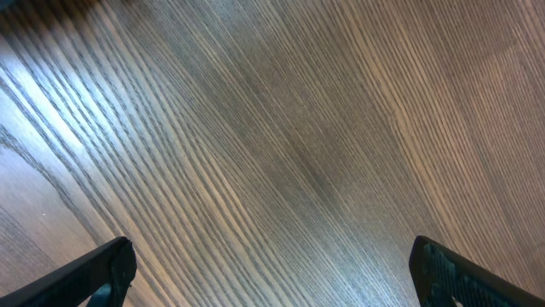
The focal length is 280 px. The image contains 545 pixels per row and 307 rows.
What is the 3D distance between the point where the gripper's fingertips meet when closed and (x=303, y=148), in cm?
11.3

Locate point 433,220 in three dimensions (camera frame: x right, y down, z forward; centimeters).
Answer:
(12.6, 5.2, 21.6)

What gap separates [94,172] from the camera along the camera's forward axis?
0.197m

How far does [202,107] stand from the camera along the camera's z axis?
0.622ft

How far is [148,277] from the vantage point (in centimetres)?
21.7

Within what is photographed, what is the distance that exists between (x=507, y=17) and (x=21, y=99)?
0.332m

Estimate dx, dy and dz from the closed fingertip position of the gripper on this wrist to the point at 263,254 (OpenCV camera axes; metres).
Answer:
(-0.007, 0.045, 0.121)

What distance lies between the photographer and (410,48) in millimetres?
187

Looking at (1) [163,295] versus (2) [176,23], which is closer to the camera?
(2) [176,23]

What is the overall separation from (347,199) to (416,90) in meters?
0.092

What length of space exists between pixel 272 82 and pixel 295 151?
0.051 meters

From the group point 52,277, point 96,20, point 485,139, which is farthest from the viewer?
point 485,139

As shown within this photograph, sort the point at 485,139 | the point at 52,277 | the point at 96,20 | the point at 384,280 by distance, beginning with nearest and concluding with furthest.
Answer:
the point at 52,277 < the point at 96,20 < the point at 485,139 < the point at 384,280

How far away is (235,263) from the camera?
0.217 meters

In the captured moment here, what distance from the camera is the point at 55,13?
173mm

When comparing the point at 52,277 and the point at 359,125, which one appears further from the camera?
the point at 359,125

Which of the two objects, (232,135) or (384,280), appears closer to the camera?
(232,135)

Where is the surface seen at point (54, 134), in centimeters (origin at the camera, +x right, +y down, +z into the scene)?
(-15.2, -1.4, 19.0)

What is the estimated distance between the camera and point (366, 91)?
7.56 inches

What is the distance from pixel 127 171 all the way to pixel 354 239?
178mm

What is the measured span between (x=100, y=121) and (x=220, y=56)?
94 millimetres

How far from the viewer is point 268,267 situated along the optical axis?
21.9 cm

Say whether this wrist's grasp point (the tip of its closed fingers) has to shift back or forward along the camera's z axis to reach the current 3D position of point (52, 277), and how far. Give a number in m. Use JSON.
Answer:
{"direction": "back", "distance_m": 0.029}

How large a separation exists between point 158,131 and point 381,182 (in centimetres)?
16.6

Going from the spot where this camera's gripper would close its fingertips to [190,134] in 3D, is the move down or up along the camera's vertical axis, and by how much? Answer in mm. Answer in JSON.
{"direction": "up", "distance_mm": 48}

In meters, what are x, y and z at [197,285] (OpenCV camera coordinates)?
(-0.061, 0.105, 0.221)

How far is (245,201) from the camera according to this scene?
0.676 feet
